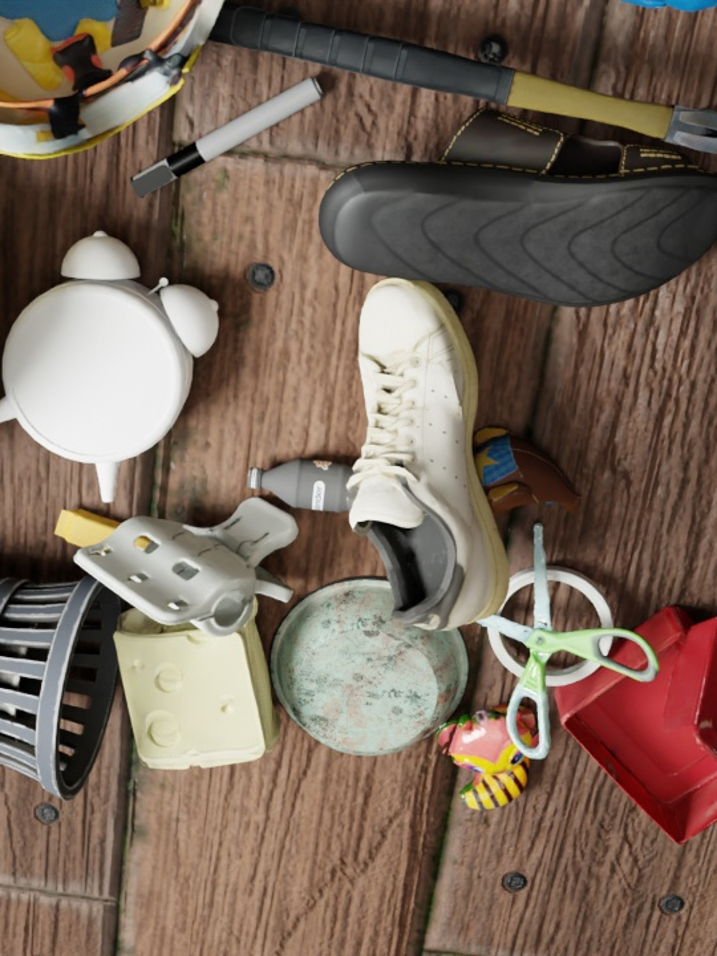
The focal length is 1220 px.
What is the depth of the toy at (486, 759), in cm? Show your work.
Edges: (492, 707), (491, 809)
Actual span across the view ≈ 8.0 cm
Span in the image = √((492 − 491)² + (809 − 707)²) = 102 px
Distance from the camera = focal length × actual span / span in the image = 1220 × 8.0 / 102 = 95.7 cm
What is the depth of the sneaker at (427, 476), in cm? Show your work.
Edges: (386, 277), (442, 630)
Actual span across the view ≈ 23.7 cm
Span in the image = √((442 − 386)² + (630 − 277)²) = 357 px
Distance from the camera = focal length × actual span / span in the image = 1220 × 23.7 / 357 = 81.0 cm
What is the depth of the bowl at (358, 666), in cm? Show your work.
Edges: (270, 666), (468, 666)
Actual span across the view ≈ 15.3 cm
Span in the image = 468 − 270 = 198 px
Distance from the camera = focal length × actual span / span in the image = 1220 × 15.3 / 198 = 94.3 cm
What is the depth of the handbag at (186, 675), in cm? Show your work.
Edges: (139, 610), (167, 770)
Actual span across the view ≈ 12.3 cm
Span in the image = √((167 − 139)² + (770 − 610)²) = 162 px
Distance from the camera = focal length × actual span / span in the image = 1220 × 12.3 / 162 = 92.6 cm
